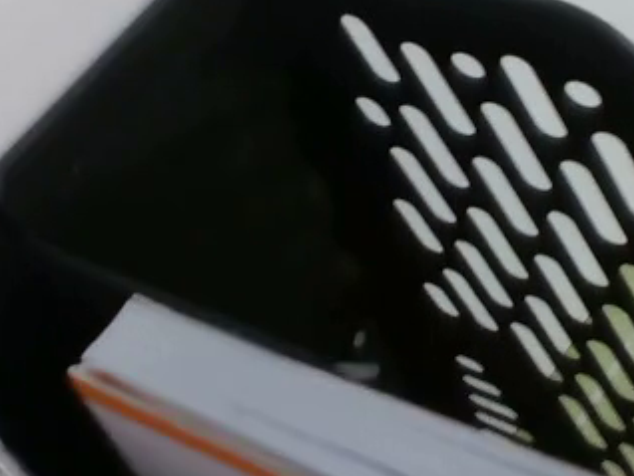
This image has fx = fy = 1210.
Say whether the perforated wall at (x=569, y=212) is located less than 20 cm from the camera that shot this.
A: No B: Yes
Answer: A: No
Which is further off, the spot at (x=585, y=463) or the spot at (x=321, y=196)?
A: the spot at (x=321, y=196) B: the spot at (x=585, y=463)
Answer: B: the spot at (x=585, y=463)
Estimate the camera's range to the spot at (x=68, y=245).
A: 11.6 cm B: 16.6 cm C: 8.1 cm D: 23.7 cm
Answer: D: 23.7 cm
Where along the depth axis is the spot at (x=4, y=210), counting from the camera?
A: 22.2 cm B: 12.8 cm
Answer: A: 22.2 cm
the depth at the spot at (x=621, y=204)?
A: 16.0 cm B: 24.9 cm
Answer: B: 24.9 cm
Guess how far the spot at (x=276, y=86) is from the lens.
A: 48.2 cm B: 27.3 cm
Answer: B: 27.3 cm
How far off is the perforated wall at (x=569, y=212) from the spot at (x=4, y=210)?
A: 18.5 cm B: 11.8 cm C: 29.2 cm D: 45.9 cm
Answer: B: 11.8 cm
